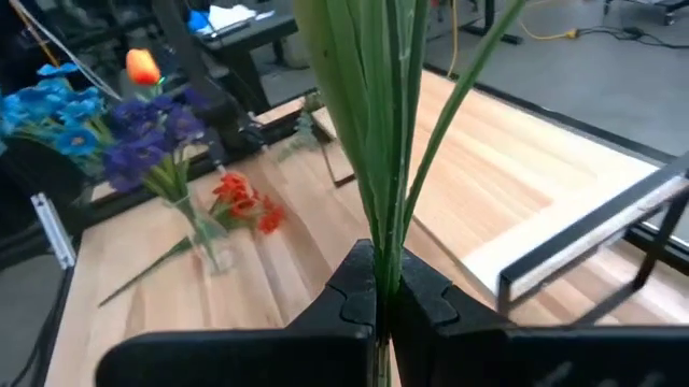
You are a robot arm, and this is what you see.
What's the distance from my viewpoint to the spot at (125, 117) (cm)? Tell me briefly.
Estimated at 34.0 centimeters.
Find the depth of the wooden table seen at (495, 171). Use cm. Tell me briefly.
It's 34.5 centimeters away.
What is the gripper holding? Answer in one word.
Stems
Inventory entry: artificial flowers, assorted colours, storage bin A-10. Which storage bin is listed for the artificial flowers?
The artificial flowers are listed in storage bin A-10.
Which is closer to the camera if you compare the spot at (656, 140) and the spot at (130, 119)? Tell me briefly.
the spot at (130, 119)
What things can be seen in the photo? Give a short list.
Gripper, green stems, flowers, glass vase, wooden table, black frame, cables
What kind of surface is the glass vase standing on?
It is standing on a light wooden tabletop.
